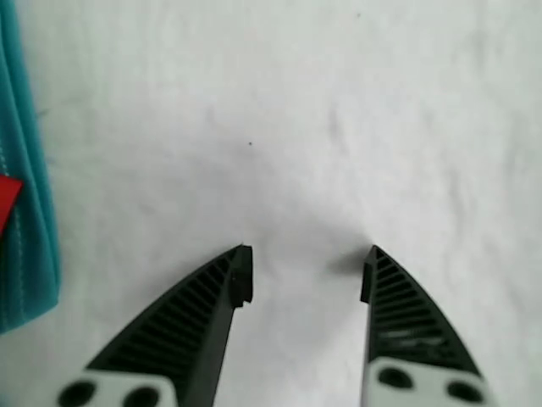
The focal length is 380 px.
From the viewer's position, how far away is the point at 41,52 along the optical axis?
5.01 inches

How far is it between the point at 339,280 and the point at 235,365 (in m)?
0.050

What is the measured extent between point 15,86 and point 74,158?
0.028 metres

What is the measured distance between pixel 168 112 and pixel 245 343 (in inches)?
3.43

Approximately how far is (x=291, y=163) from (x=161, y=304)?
0.203 ft

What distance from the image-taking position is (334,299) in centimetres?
13.9

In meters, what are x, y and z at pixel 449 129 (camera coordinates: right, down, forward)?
(0.060, -0.025, 0.129)

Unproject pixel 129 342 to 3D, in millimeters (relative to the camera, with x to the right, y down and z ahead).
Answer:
(-33, 32, 89)

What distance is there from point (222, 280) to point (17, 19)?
10.9 centimetres

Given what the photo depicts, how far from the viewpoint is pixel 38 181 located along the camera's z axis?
130 mm

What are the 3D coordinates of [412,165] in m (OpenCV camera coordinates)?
(0.048, -0.013, 0.131)

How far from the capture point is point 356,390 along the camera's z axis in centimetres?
14.4

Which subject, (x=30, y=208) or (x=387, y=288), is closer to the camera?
(x=387, y=288)

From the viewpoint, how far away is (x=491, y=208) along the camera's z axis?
0.133 metres

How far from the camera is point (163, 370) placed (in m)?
0.084

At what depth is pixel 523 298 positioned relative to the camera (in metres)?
0.137

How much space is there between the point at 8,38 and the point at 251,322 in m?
0.126

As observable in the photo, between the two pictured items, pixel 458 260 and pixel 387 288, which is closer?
pixel 387 288

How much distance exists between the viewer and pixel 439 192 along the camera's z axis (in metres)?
0.132

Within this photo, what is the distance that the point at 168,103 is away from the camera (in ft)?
0.422

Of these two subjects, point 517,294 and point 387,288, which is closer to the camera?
point 387,288
